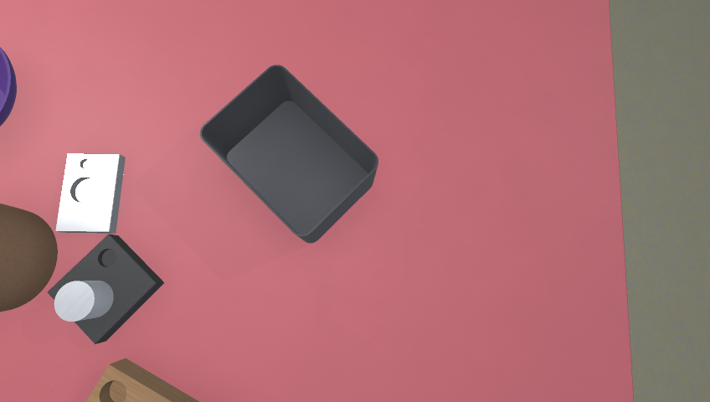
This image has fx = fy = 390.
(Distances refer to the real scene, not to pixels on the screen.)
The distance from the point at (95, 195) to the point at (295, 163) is 21.9 cm.
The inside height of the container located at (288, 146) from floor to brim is 7.7 cm.
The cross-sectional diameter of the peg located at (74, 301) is 3.7 cm.
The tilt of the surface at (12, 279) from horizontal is 88 deg.
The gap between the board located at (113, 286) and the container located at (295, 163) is 13.7 cm.
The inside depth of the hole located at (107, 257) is 0.6 cm.
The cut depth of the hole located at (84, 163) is 0.5 cm.
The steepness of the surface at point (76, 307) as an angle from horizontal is 0 deg.
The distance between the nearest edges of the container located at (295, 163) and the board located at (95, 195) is 11.4 cm.
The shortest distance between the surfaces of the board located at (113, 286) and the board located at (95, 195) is 0.4 cm.
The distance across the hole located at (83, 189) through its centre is 2.9 cm.
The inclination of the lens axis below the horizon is 79 deg.
